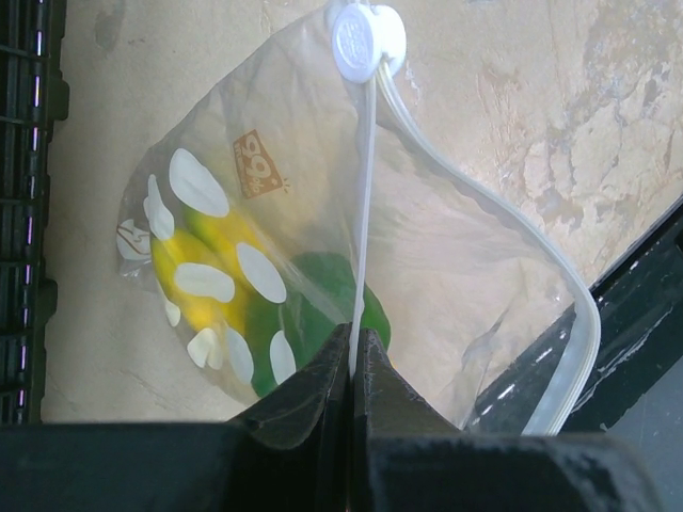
Check whether the distance from the camera to the surface at [72, 186] is below 8 inches. Write 1 for yes and 0 for no.
0
How far does the camera sit from the surface at [503, 371]?
Looks like 15.0 inches.
What's the straight distance from the surface at [486, 397] over to the surface at [72, 186]?
The distance is about 13.4 inches.
What's the camera's distance to the surface at [408, 458]?
Its depth is about 1.3 inches.
Which object, the surface at [486, 397] or the surface at [51, 142], has more distance to the camera?
The surface at [486, 397] is more distant.
How far does the surface at [54, 137] lie from the point of view of this shot?
11.3 inches, roughly.
Let me know the depth of the surface at [401, 212].
The camera is 12.8 inches from the surface at [401, 212].
How far does the surface at [51, 142] sit from the surface at [401, 212]?
I'd say 8.7 inches.
